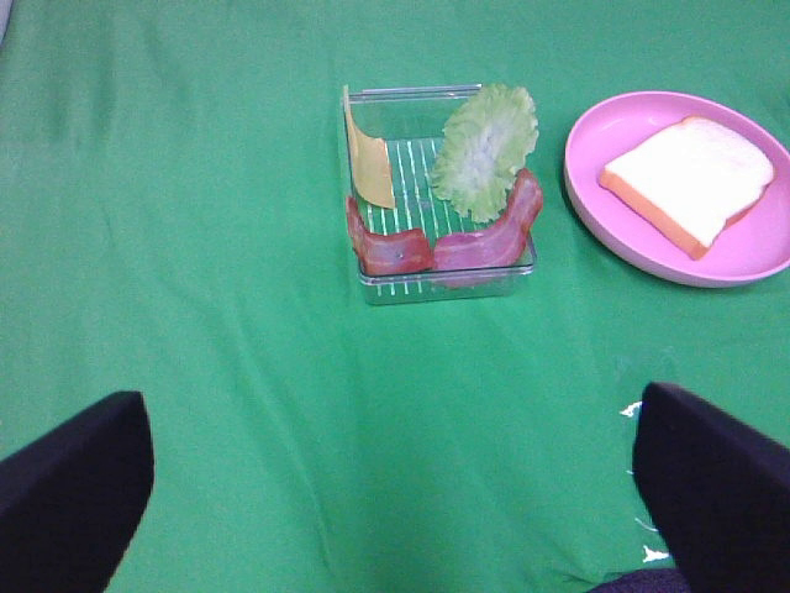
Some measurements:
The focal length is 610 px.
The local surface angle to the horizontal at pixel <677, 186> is 2°.
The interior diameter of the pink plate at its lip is 7.7 inches.
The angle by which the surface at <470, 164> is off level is 47°.
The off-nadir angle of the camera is 29°.
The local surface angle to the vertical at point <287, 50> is 90°.
